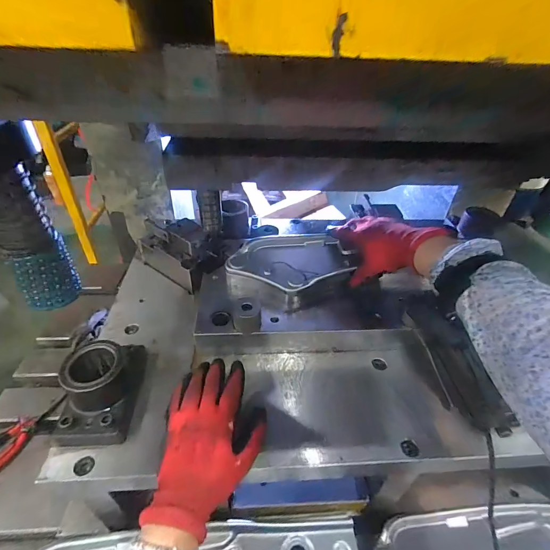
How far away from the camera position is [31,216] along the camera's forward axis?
0.267 meters

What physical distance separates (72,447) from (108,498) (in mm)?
78

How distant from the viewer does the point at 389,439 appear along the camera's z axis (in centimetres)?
50.4

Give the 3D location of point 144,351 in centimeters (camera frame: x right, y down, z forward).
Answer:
(-18.8, 11.0, 47.8)

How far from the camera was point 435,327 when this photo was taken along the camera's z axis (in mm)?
499

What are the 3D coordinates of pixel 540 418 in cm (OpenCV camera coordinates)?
(19.7, 10.7, 24.6)

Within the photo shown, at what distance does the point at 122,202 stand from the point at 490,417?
3.059 feet

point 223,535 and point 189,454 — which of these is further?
point 223,535

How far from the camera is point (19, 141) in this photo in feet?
0.790

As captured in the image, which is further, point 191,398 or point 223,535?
point 223,535

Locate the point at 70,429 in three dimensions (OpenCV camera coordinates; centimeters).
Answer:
(-23.4, 17.7, 38.1)

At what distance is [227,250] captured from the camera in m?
0.635

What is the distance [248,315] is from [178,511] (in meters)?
0.229

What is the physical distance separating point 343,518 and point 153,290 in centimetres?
46.8

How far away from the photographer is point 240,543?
445mm

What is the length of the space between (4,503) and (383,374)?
659 mm

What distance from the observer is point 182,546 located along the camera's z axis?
30.4 cm

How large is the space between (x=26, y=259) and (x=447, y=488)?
0.657 m

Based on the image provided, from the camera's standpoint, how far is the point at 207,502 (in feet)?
1.087

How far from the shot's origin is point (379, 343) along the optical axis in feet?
1.721

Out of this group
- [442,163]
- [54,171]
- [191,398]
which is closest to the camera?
[442,163]

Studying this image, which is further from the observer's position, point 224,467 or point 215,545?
point 215,545

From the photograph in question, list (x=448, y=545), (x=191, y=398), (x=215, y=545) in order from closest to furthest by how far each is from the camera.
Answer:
(x=191, y=398), (x=215, y=545), (x=448, y=545)
